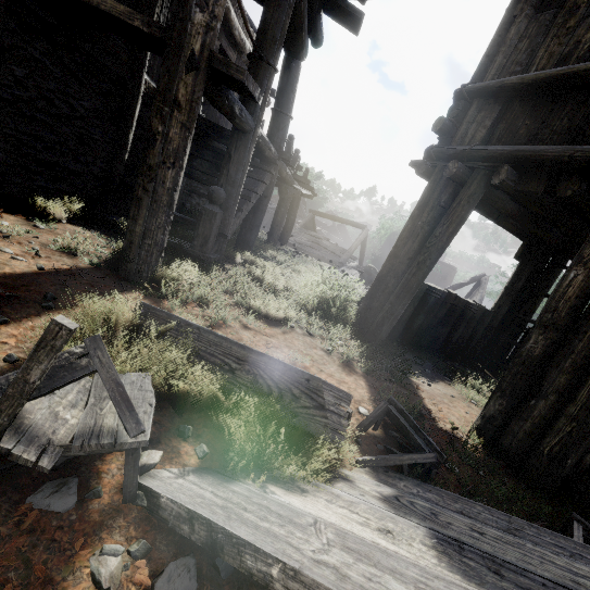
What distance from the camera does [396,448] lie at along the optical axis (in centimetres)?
271

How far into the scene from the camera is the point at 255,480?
1.72 meters

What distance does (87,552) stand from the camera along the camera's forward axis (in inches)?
45.4

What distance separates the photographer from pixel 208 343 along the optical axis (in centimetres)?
256

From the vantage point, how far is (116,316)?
2509 mm

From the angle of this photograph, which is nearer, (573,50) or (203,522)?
(203,522)

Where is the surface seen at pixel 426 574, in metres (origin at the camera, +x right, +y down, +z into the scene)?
(0.45, 0.96, 1.13)

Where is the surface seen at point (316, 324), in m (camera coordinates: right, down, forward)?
(0.32, 0.45, 5.11)

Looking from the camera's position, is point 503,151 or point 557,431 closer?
point 557,431

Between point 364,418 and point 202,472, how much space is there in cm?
167

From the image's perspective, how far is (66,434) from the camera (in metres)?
1.37

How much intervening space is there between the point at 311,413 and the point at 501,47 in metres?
5.55

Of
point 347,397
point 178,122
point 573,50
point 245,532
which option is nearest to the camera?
point 245,532

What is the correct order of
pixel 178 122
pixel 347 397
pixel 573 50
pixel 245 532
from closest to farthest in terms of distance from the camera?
pixel 245 532 → pixel 347 397 → pixel 178 122 → pixel 573 50

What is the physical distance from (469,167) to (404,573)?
4.91 meters

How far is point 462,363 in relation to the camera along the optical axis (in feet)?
21.3

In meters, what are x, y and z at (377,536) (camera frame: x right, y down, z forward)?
(0.34, 1.00, 1.37)

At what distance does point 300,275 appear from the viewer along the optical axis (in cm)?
904

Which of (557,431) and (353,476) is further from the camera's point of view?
(557,431)

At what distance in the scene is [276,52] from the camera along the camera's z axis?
559cm

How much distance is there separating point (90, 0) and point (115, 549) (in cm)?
473

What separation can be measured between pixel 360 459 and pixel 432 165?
462cm

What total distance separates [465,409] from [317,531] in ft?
11.9
